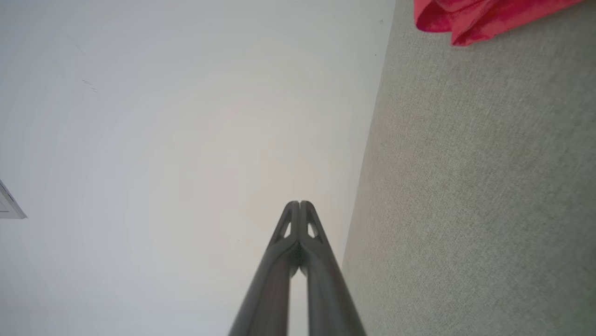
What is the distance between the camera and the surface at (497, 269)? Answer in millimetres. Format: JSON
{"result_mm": 138}
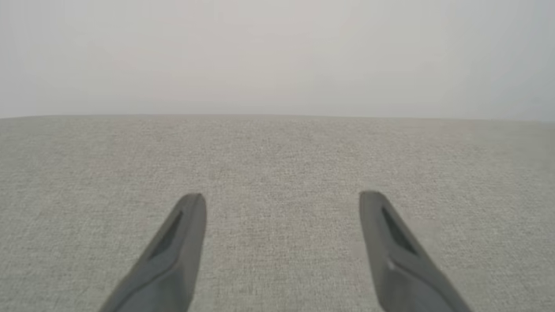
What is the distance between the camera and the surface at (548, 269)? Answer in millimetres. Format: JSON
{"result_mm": 244}
